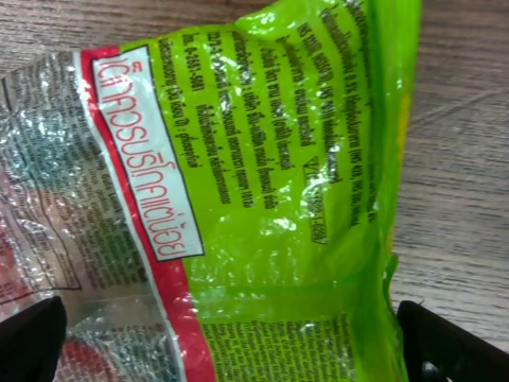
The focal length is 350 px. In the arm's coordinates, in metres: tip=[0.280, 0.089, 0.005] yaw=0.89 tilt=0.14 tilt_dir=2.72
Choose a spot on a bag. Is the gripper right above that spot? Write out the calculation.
Bag: pixel (155, 179)
Going straight down, the gripper lands at: (228, 314)
Offset right in the picture ≈ -0.019 m
Offset up in the picture ≈ 0.038 m
Picture right, in the arm's axes = (cos(yaw), sin(yaw)) = (cos(0.89), sin(0.89)) = (0.629, 0.777)
Picture up, in the arm's axes = (-sin(yaw), cos(yaw)) = (-0.777, 0.629)
Move = offset right · picture right + offset up · picture up = -0.019 · (0.629, 0.777) + 0.038 · (-0.777, 0.629) = (-0.041, 0.009) m
New position = tip + move = (0.280, 0.089) + (-0.041, 0.009) = (0.239, 0.098) m
Distance to move = √((-0.041)² + 0.009²) = 0.042 m
Lined up (within 0.02 m)? 0.042 ≥ 0.02, so no
